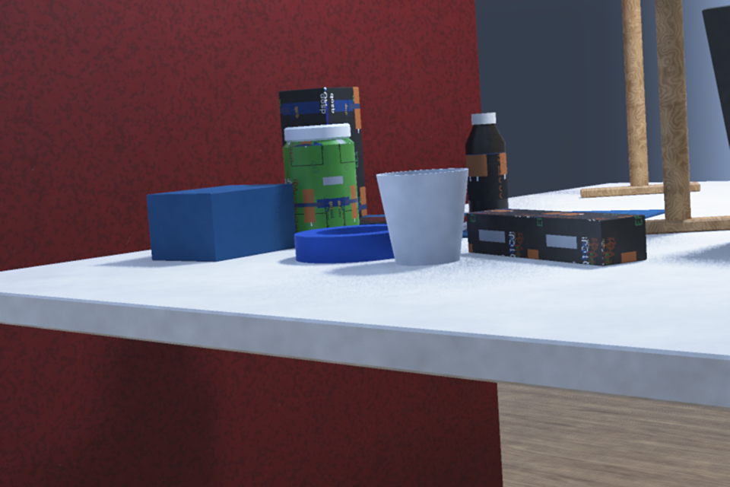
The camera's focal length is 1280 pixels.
Please tell me the depth of the box located at [559, 236] as seen from the camera.
A. 3.4ft
B. 2.0ft
C. 5.9ft
D. 1.1ft
=> A. 3.4ft
How long would a straight line from the box located at [559, 236] to the bottle located at [486, 165] be?
A. 1.8ft
B. 3.1ft
C. 9.7ft
D. 5.5ft
=> A. 1.8ft
Compare point [357, 140] with point [399, 326]: which one is closer to the camera?
A. point [399, 326]
B. point [357, 140]
=> A. point [399, 326]
Looking at this photo, what's the depth of the bottle located at [486, 165]?
A. 8.7ft
B. 3.1ft
C. 5.2ft
D. 1.8ft
=> C. 5.2ft
What is the distance between the camera and point [647, 177]?
A. 3.3ft
B. 5.7ft
=> B. 5.7ft
Estimate the true distance between point [399, 326] and point [647, 177].
A. 29.3ft
B. 3.4ft
C. 7.0ft
D. 14.3ft
=> B. 3.4ft
